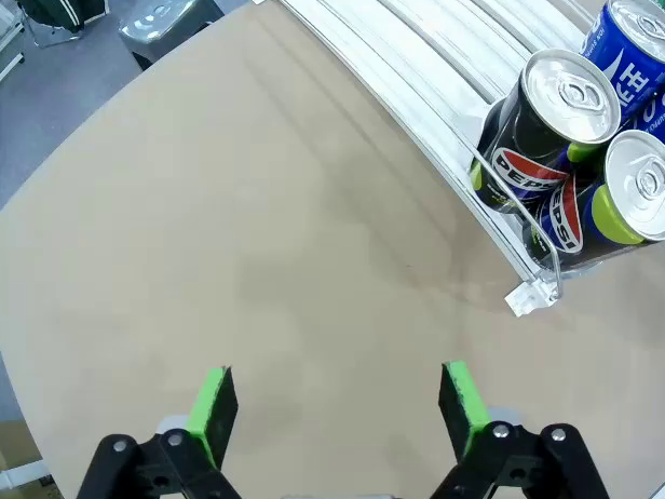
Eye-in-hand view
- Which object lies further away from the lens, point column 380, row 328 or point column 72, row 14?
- point column 72, row 14
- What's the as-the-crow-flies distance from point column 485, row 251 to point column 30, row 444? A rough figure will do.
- ~60 inches
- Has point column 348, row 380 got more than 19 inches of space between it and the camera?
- no
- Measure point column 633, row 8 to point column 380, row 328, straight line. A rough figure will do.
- ~10 inches
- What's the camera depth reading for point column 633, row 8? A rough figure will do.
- ~5 inches
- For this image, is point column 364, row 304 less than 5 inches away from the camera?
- no
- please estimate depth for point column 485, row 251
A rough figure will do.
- ~10 inches
